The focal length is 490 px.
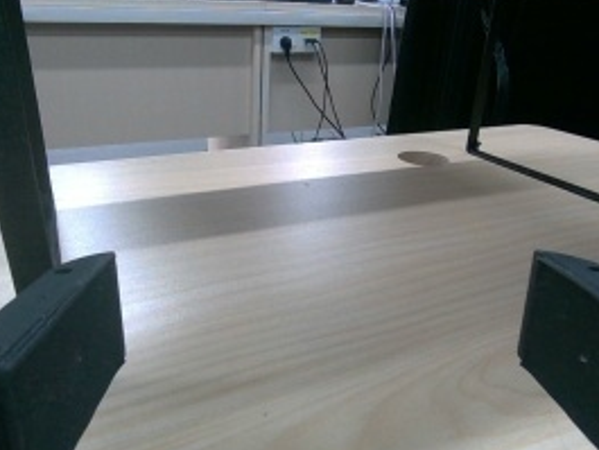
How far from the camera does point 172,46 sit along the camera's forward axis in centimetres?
128.9

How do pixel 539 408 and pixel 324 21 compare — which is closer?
pixel 539 408

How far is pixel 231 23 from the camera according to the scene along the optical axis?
1.31 m

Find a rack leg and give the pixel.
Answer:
(7,114)

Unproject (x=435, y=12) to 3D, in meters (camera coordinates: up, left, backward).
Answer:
(0.592, -0.377, -1.394)

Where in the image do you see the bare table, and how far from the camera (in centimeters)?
[313, 342], 20.1 centimeters

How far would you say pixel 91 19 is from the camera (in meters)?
1.16

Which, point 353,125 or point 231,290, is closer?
point 231,290

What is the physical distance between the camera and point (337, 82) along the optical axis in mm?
1563

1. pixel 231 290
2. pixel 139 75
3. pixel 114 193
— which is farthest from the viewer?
pixel 139 75

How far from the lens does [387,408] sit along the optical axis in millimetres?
170

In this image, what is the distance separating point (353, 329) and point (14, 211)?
5.45 inches

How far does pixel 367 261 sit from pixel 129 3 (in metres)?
1.24

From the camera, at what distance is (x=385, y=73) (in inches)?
63.77

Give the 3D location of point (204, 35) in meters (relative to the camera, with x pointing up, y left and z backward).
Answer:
(0.508, 0.255, -1.315)

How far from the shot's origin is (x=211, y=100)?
1.40m

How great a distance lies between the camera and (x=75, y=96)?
1234 mm

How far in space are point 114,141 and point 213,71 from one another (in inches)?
13.24

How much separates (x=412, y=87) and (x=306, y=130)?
34.8 cm
